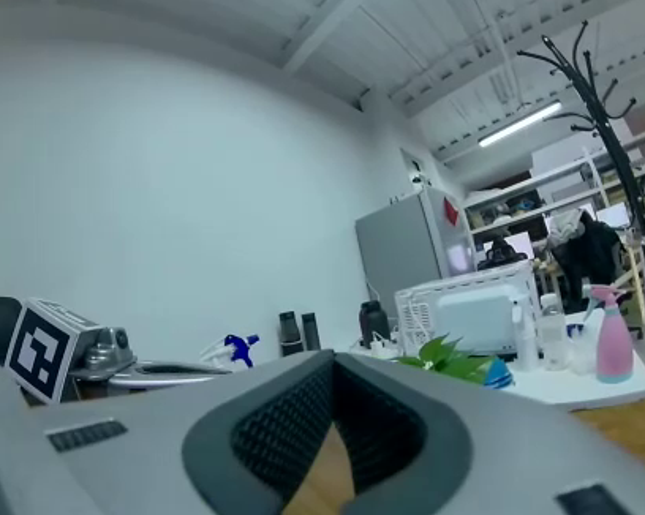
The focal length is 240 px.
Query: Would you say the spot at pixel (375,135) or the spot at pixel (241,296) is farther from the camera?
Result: the spot at pixel (375,135)
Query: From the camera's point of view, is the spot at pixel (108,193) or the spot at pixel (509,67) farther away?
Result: the spot at pixel (509,67)
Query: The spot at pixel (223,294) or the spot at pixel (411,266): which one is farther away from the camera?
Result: the spot at pixel (411,266)
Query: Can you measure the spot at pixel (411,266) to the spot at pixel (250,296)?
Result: 83.2 cm
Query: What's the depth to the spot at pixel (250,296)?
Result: 100.2 cm
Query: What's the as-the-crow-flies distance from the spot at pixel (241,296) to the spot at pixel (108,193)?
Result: 66.0 cm
